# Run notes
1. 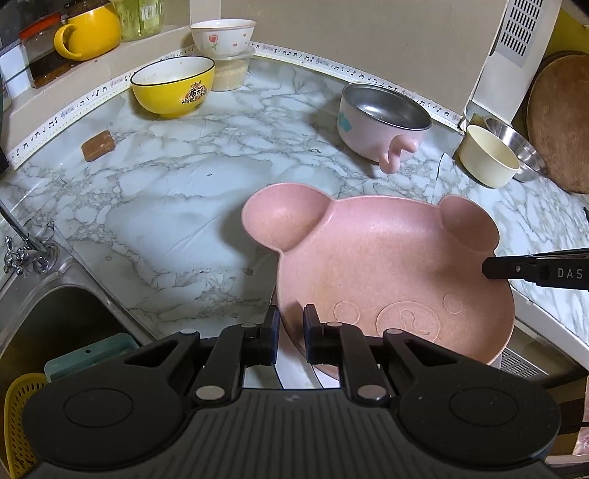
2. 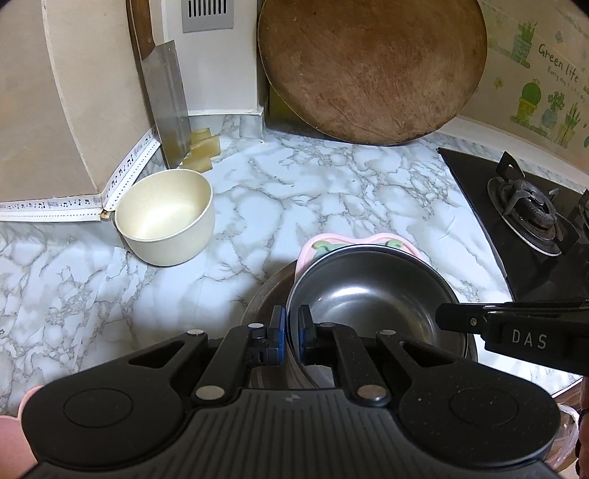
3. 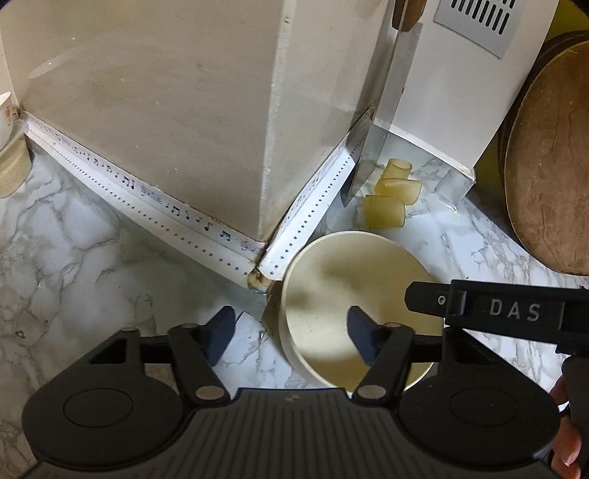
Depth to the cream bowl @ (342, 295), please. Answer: 20.3 cm.
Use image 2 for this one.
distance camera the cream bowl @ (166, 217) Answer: 32.1 cm.
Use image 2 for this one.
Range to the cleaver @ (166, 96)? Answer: 32.1 cm.
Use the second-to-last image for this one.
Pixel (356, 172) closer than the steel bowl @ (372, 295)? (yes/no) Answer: No.
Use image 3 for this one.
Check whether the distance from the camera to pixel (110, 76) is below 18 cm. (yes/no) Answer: Yes.
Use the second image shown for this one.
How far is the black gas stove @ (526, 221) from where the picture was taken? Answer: 34.1 cm.
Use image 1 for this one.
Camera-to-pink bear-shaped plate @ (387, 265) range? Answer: 20.7 cm.
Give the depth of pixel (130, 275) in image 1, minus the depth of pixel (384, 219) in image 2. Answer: -12.6 cm.
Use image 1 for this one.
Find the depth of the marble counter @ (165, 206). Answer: 26.5 cm.
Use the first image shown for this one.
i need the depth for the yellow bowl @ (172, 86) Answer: 29.3 cm.
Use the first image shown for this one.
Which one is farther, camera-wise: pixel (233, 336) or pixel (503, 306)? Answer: Pixel (503, 306).
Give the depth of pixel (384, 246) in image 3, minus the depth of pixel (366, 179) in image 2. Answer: -21.1 cm.
